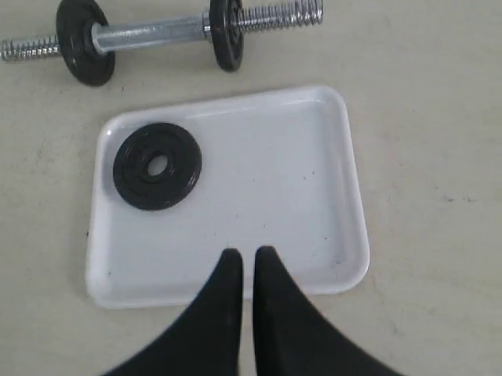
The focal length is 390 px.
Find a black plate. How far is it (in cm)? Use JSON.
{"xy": [158, 164], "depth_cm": 40.7}
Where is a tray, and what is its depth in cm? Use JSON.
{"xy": [274, 180], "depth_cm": 38.1}
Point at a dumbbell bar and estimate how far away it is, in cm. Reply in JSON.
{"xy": [150, 33], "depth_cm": 40.8}
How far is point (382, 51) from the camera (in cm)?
40.8
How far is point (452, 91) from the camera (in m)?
0.380
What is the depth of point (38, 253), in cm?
39.9
